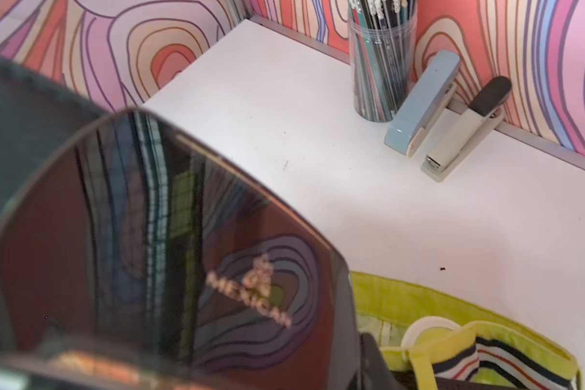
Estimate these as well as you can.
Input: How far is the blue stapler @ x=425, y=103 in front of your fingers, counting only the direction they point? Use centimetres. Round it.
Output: It's 36 cm.
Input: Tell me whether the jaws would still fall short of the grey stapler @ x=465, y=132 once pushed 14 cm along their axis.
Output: yes
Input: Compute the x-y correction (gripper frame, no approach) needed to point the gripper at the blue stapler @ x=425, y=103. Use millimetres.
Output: In the end effector's frame, pointing the fingers straight at the blue stapler @ x=425, y=103 calls for a shift of 126 mm to the right and 36 mm down.
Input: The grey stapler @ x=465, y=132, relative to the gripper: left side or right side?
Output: The answer is right.
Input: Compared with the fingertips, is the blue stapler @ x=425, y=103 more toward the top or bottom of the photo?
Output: The blue stapler @ x=425, y=103 is closer to the top edge than the fingertips.
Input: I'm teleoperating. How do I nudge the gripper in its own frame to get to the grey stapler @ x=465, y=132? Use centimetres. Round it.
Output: Move 17 cm to the right, 6 cm down and 33 cm forward.
